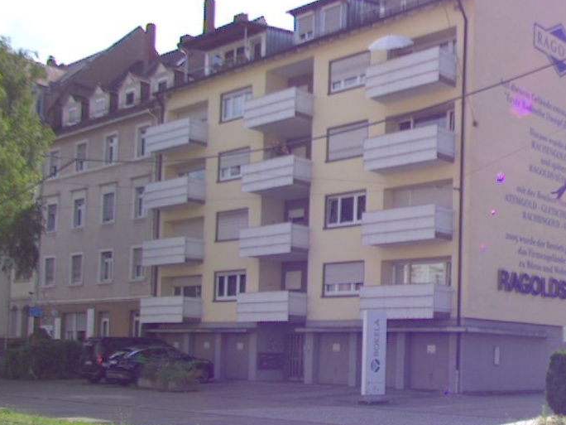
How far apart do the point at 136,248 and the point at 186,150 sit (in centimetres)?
663

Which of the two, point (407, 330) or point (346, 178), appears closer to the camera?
point (407, 330)

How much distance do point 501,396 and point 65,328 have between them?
3041cm

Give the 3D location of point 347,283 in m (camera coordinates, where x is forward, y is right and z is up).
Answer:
(34.02, 2.64, -2.82)

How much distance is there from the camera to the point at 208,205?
138 feet

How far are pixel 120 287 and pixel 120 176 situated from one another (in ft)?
19.5

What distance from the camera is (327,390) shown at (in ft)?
109

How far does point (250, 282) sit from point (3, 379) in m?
12.9

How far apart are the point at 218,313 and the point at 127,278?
28.0 feet

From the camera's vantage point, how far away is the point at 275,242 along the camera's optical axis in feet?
118

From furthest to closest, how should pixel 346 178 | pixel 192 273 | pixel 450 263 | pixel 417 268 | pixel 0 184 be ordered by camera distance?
pixel 192 273 → pixel 0 184 → pixel 346 178 → pixel 417 268 → pixel 450 263

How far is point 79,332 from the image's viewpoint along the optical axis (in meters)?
50.6

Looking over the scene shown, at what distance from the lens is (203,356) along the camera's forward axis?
136 feet

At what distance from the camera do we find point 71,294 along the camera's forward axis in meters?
51.2

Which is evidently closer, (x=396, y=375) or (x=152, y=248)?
(x=396, y=375)

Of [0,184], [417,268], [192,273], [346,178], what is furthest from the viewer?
[192,273]

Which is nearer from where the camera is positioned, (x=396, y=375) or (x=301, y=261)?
(x=396, y=375)

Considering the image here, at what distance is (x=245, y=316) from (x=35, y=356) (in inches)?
410

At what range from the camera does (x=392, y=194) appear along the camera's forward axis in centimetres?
3334

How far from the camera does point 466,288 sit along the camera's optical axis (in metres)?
29.1

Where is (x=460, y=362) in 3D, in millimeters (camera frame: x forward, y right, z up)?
(28797, 6304, -5171)

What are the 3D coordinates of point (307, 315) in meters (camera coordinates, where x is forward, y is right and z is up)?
(35.40, 1.04, -4.23)

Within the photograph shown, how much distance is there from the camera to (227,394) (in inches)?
1257
